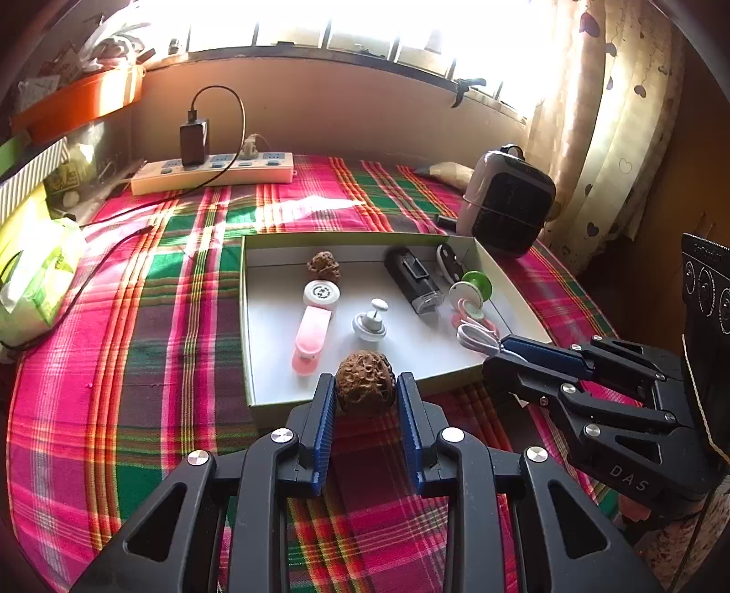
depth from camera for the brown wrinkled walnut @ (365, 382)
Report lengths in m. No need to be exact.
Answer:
Around 0.11 meters
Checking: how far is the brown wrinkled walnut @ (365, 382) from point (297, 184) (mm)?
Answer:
Around 351 millimeters
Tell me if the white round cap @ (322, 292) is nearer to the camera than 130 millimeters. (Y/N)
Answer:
N
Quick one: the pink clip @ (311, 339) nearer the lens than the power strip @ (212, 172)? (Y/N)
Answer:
Y
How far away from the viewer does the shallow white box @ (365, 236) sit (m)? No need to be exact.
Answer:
Around 0.25 meters
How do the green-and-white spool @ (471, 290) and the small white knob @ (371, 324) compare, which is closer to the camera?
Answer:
The small white knob
